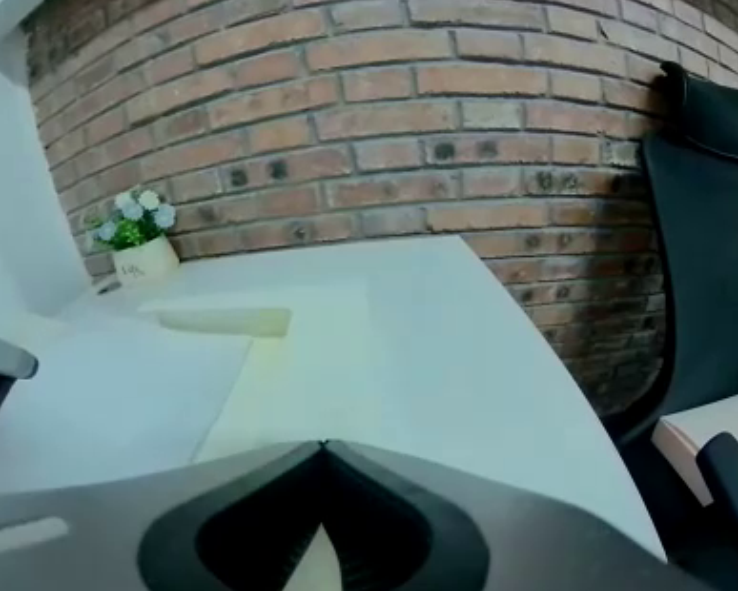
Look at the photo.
[request] Which is at less depth: the sheet at (x=90, y=387) or the spot at pixel (x=546, y=191)?
[reply] the sheet at (x=90, y=387)
[request] Looking at this photo, what's the depth of the spot at pixel (x=403, y=359)?
[reply] roughly 0.248 m
[request] what depth is the spot at pixel (x=292, y=246) at
[reply] roughly 0.537 m
